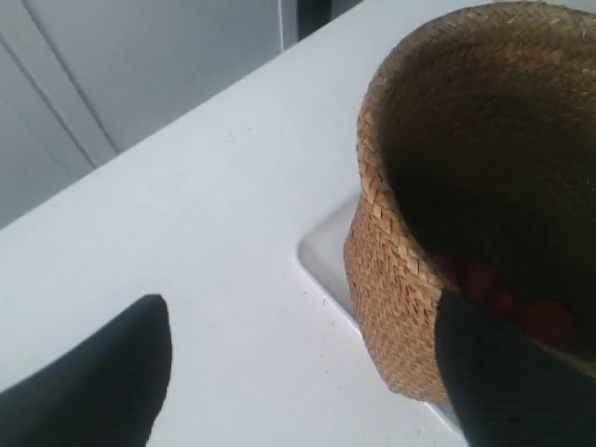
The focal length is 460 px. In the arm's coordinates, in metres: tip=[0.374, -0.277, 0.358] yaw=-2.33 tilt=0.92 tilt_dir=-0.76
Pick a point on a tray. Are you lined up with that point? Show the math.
Tray: pixel (326, 252)
Spot straight below the gripper: (298, 443)
Gap right in the image ≈ 0.031 m
Gap up in the image ≈ 0.182 m
Image right, in the arm's axes = (cos(yaw), sin(yaw)) = (cos(-2.33), sin(-2.33)) = (-0.688, -0.725)
Image up, in the arm's axes = (-sin(yaw), cos(yaw)) = (0.725, -0.688)
Move = gap right × image right + gap up × image up = 0.031 × (-0.688, -0.725) + 0.182 × (0.725, -0.688) = (0.111, -0.148) m
Goal = tip + move = (0.374, -0.277) + (0.111, -0.148) = (0.485, -0.425) m
Length of the move = √(0.111² + (-0.148)²) = 0.185 m
Lined up (within 0.02 m)? 0.185 ≥ 0.02, so no
